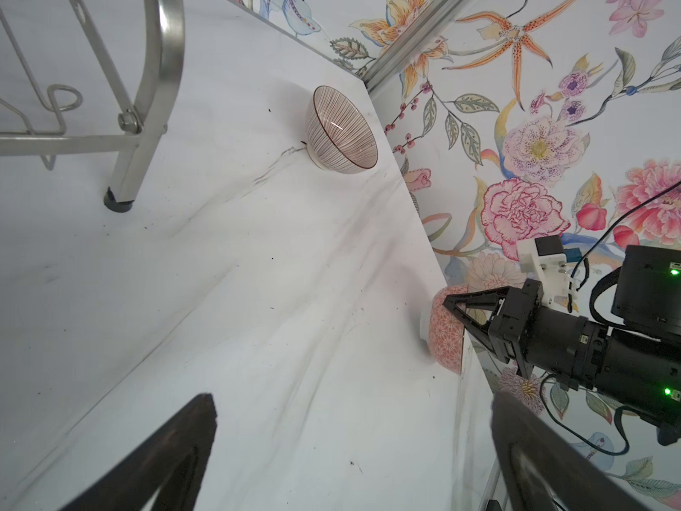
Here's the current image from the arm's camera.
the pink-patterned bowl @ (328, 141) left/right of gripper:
left
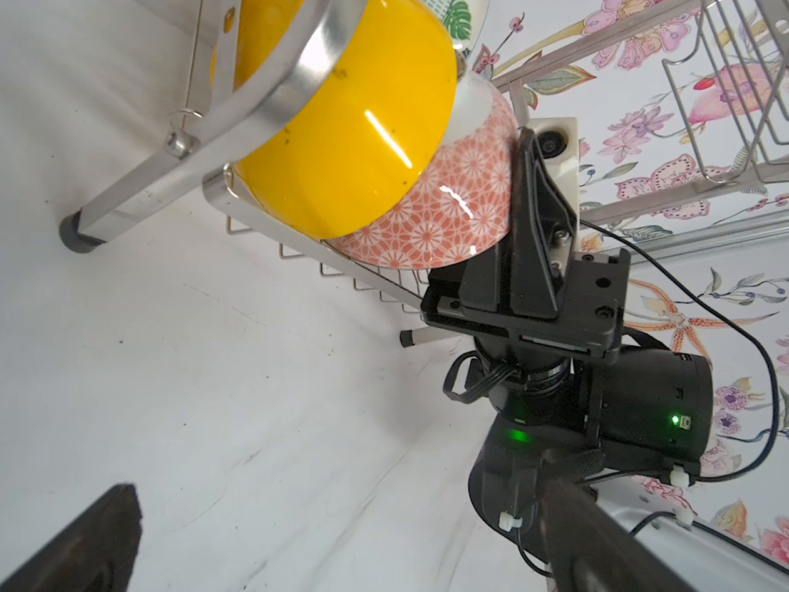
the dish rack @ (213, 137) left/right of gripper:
left
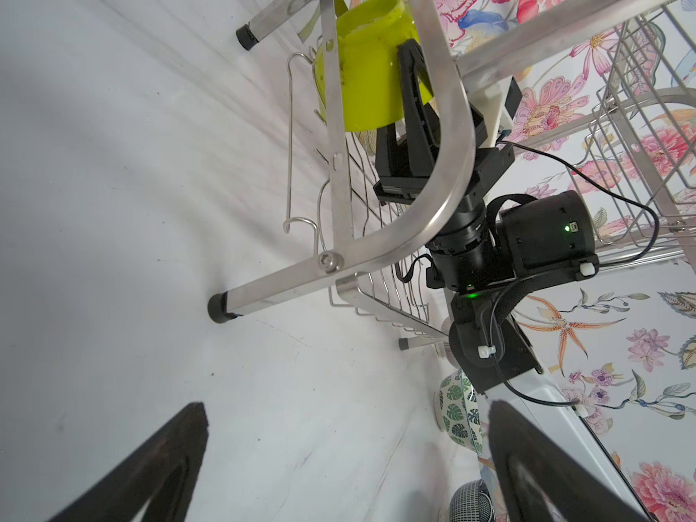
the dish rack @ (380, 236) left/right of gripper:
right
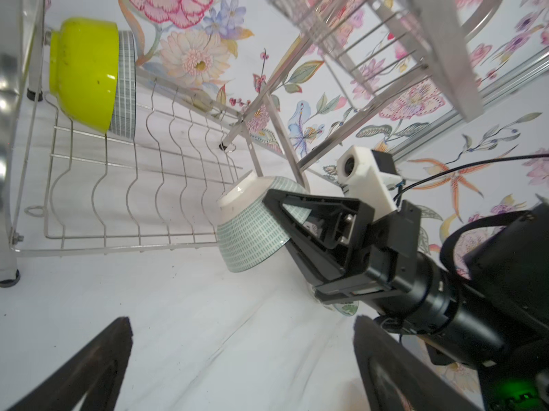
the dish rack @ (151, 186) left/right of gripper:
left
